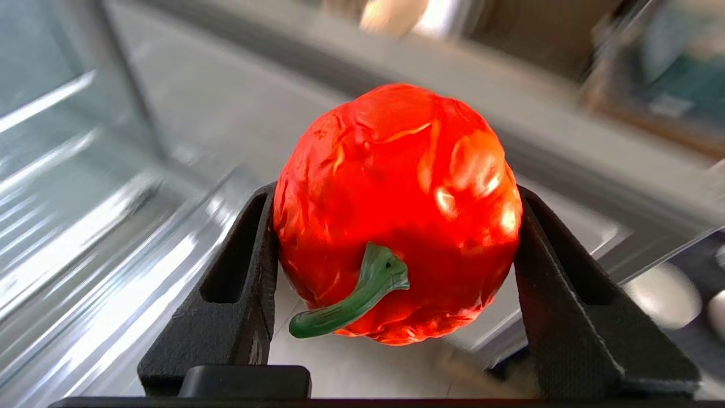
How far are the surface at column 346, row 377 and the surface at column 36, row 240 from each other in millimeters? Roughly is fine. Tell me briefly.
Roughly 948 millimetres.
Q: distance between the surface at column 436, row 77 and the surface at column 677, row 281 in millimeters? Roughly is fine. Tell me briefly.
568 millimetres or so.
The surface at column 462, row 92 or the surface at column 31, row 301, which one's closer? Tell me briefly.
The surface at column 462, row 92, it seems.
